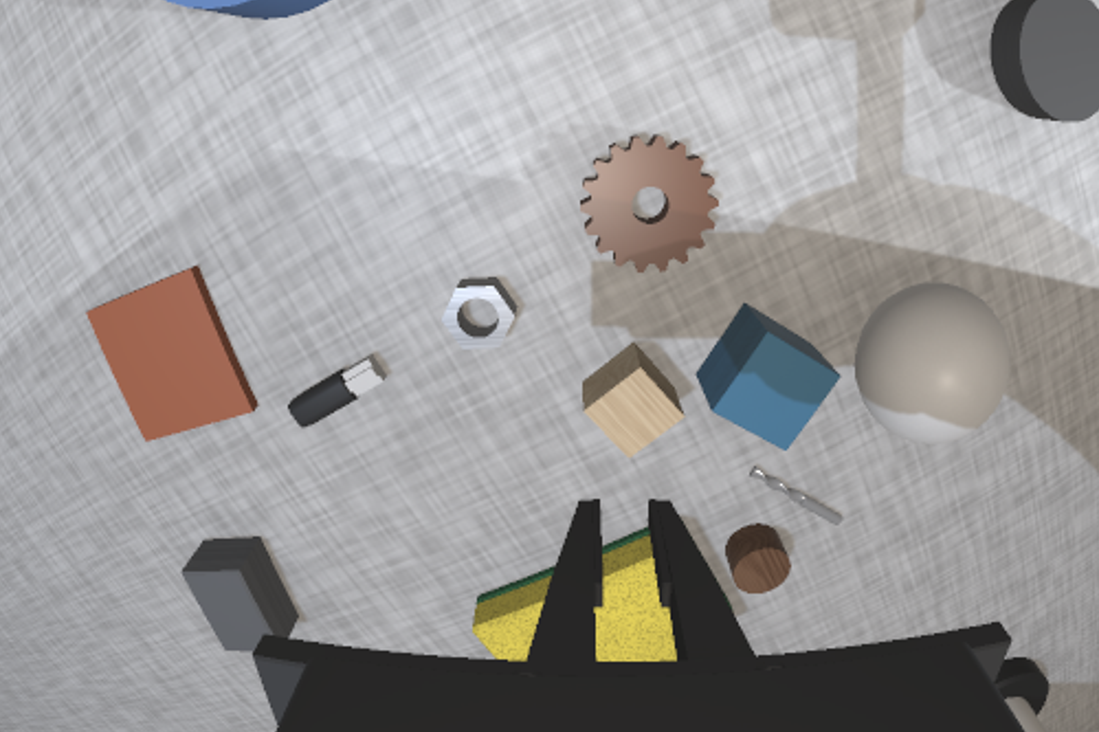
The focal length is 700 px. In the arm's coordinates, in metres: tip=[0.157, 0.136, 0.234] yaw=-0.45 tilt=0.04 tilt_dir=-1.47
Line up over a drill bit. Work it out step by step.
Drill bit: pixel (798, 497)
Where the gripper would land: (598, 315)
Offset right in the picture ≈ 0.096 m
Offset up in the picture ≈ -0.090 m
Picture right, in the arm's axes = (cos(yaw), sin(yaw)) = (cos(-0.45), sin(-0.45)) = (0.900, -0.435)
Picture up, in the arm's axes = (-sin(yaw), cos(yaw)) = (0.435, 0.900)
Move = offset right × picture right + offset up × picture up = 0.096 × (0.900, -0.435) + (-0.090) × (0.435, 0.900) = (0.047, -0.123) m
Target = tip + move = (0.157, 0.136) + (0.047, -0.123) = (0.204, 0.013) m
Length of the move = √(0.047² + (-0.123)²) = 0.132 m
Lined up before the move (within 0.02 m)? 0.132 ≥ 0.02, so no
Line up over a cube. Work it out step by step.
Cube: pixel (631, 401)
Where the gripper would land: (598, 315)
Offset right in the picture ≈ 0.011 m
Offset up in the picture ≈ -0.026 m
Picture right, in the arm's axes = (cos(yaw), sin(yaw)) = (cos(-0.45), sin(-0.45)) = (0.900, -0.435)
Picture up, in the arm's axes = (-sin(yaw), cos(yaw)) = (0.435, 0.900)
Move = offset right × picture right + offset up × picture up = 0.011 × (0.900, -0.435) + (-0.026) × (0.435, 0.900) = (-0.001, -0.028) m
Target = tip + move = (0.157, 0.136) + (-0.001, -0.028) = (0.156, 0.108) m
Length of the move = √((-0.001)² + (-0.028)²) = 0.028 m
Lined up before the move (within 0.02 m)? 0.028 ≥ 0.02, so no
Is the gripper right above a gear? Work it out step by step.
Gear: pixel (667, 223)
Where the gripper would land: (598, 315)
Offset right in the picture ≈ 0.024 m
Offset up in the picture ≈ 0.042 m
Picture right, in the arm's axes = (cos(yaw), sin(yaw)) = (cos(-0.45), sin(-0.45)) = (0.900, -0.435)
Picture up, in the arm's axes = (-sin(yaw), cos(yaw)) = (0.435, 0.900)
Move = offset right × picture right + offset up × picture up = 0.024 × (0.900, -0.435) + 0.042 × (0.435, 0.900) = (0.040, 0.027) m
Target = tip + move = (0.157, 0.136) + (0.040, 0.027) = (0.197, 0.163) m
Length of the move = √(0.040² + 0.027²) = 0.048 m
Lined up (within 0.02 m)? 0.048 ≥ 0.02, so no
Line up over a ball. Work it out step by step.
Ball: pixel (933, 363)
Where the gripper would land: (598, 315)
Offset right in the picture ≈ 0.120 m
Offset up in the picture ≈ 0.000 m
Picture right, in the arm's axes = (cos(yaw), sin(yaw)) = (cos(-0.45), sin(-0.45)) = (0.900, -0.435)
Picture up, in the arm's axes = (-sin(yaw), cos(yaw)) = (0.435, 0.900)
Move = offset right × picture right + offset up × picture up = 0.120 × (0.900, -0.435) + 0.000 × (0.435, 0.900) = (0.108, -0.052) m
Target = tip + move = (0.157, 0.136) + (0.108, -0.052) = (0.265, 0.084) m
Length of the move = √(0.108² + (-0.052)²) = 0.120 m
Lined up before the move (within 0.02 m)? 0.120 ≥ 0.02, so no
